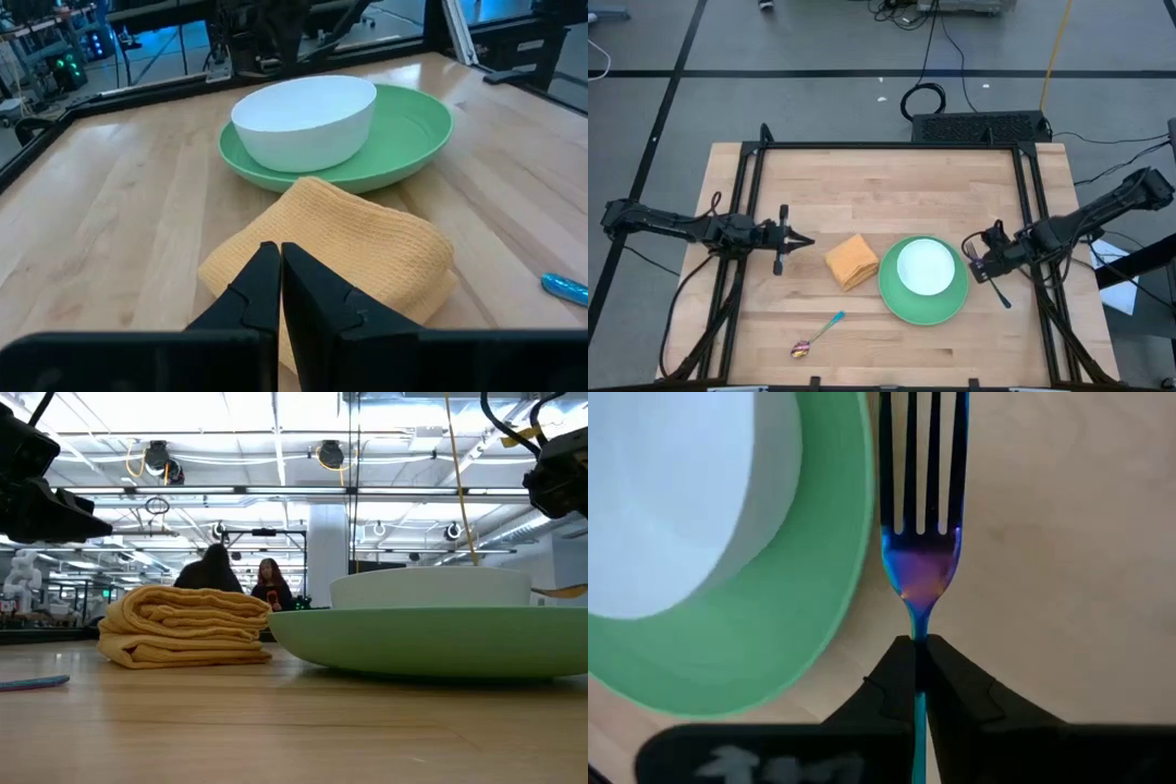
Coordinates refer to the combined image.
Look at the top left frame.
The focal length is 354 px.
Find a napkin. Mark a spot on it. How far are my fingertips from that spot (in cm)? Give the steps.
Where the fingertips would meet: at (281, 261), depth: about 11.0 cm
Napkin: at (355, 245), depth: about 20.9 cm
Forward = object depth - fingertip depth = 20.9 - 11.0 = 9.9 cm
Right of the fingertips: about 5.3 cm
Down from the fingertips: about 0.8 cm
Total distance = sqrt(forward^2 + right^2 + down^2) = sqrt(9.9^2 + 5.3^2 + 0.8^2) = 11.3 cm
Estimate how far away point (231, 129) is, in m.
0.436
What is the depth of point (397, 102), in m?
0.435
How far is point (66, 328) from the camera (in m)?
0.265
